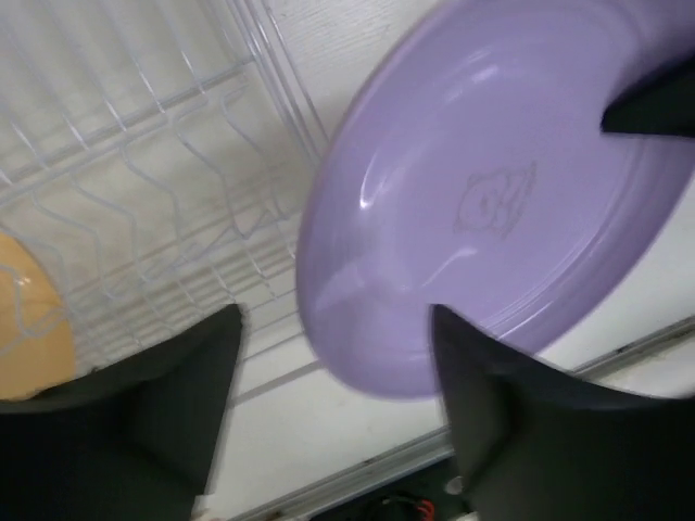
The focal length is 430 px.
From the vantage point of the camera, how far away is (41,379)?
0.372 metres

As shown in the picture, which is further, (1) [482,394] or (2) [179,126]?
(2) [179,126]

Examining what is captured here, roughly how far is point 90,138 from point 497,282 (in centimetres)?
30.0

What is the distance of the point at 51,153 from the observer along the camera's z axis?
0.309 m

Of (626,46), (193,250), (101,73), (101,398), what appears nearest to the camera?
(101,398)

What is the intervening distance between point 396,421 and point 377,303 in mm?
324

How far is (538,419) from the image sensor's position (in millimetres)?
61

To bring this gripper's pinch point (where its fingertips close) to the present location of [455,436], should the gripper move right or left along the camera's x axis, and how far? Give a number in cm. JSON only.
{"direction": "right", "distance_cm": 3.3}

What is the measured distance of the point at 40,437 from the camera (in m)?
0.053

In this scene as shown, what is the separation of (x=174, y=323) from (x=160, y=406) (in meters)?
0.316

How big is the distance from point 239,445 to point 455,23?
43.5cm

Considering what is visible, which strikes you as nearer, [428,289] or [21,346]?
[428,289]

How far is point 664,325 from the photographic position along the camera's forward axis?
475 millimetres

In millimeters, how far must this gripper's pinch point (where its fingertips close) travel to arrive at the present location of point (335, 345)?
24

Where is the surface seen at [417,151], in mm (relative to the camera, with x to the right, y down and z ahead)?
(25, -42, 156)

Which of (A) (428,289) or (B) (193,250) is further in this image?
(B) (193,250)

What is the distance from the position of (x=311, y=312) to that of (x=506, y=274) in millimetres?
114

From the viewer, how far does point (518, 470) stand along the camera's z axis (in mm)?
70

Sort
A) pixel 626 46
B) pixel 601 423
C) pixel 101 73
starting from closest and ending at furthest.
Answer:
pixel 601 423 → pixel 626 46 → pixel 101 73

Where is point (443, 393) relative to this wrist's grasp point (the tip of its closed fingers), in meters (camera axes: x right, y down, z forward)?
(0.033, 0.021, -0.025)

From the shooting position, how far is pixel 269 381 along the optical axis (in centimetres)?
41.7

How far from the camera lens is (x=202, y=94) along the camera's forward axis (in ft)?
1.022

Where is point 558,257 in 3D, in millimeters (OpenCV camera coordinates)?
(109, -5, 221)

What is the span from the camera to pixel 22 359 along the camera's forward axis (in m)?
0.364

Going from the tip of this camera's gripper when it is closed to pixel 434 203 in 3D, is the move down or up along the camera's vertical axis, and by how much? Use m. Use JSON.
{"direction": "up", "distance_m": 0.042}

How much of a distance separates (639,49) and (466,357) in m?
0.152

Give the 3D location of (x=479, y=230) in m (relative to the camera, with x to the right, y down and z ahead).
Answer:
(0.059, -0.017, 0.195)
